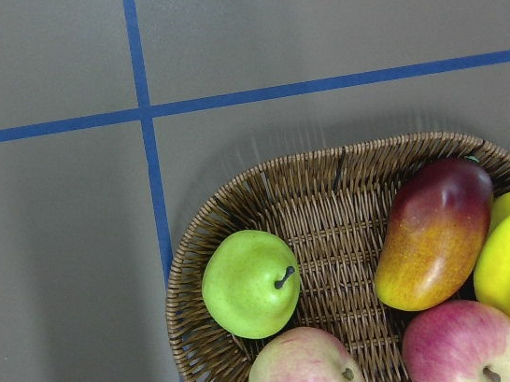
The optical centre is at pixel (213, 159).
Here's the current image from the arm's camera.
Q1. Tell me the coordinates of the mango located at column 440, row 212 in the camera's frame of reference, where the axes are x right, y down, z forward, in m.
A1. (0.158, 0.037, 0.300)

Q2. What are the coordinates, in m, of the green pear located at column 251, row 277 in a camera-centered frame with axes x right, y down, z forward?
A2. (0.025, 0.076, 0.278)

